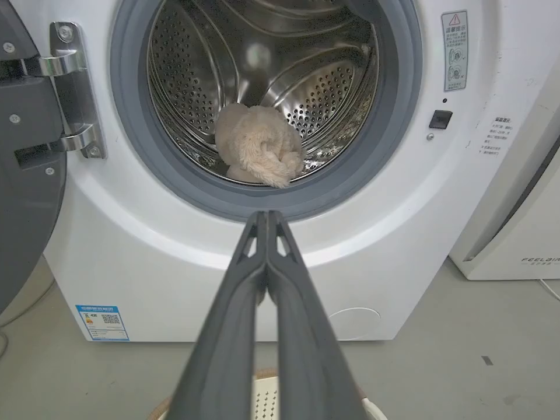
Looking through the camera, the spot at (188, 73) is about 63 centimetres away.
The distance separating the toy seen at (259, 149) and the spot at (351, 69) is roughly 40 centimetres.
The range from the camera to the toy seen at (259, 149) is 43 centimetres.
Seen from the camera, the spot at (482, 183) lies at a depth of 38 centimetres.
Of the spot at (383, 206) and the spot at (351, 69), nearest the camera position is the spot at (383, 206).
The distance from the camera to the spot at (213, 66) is 63 centimetres.
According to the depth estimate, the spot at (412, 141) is 36 centimetres from the camera.
